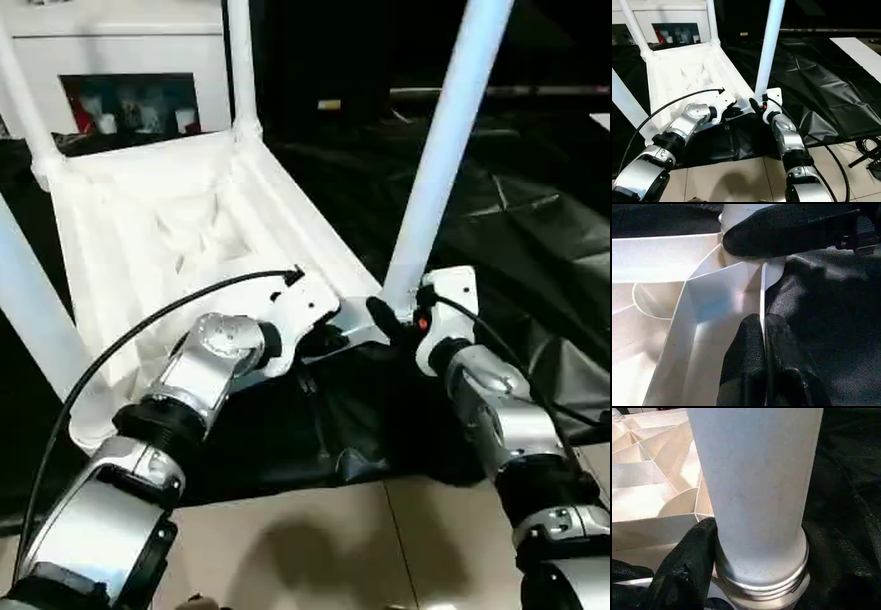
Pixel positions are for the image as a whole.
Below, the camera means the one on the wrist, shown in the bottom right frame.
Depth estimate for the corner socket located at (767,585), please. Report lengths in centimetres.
About 7.7 centimetres.
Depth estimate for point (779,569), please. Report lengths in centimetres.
About 7.6 centimetres.
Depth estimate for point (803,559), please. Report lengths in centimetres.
About 7.9 centimetres.
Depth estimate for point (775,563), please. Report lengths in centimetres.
About 7.5 centimetres.
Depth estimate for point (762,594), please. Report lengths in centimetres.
About 7.8 centimetres.
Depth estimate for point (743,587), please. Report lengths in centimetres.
About 8.0 centimetres.
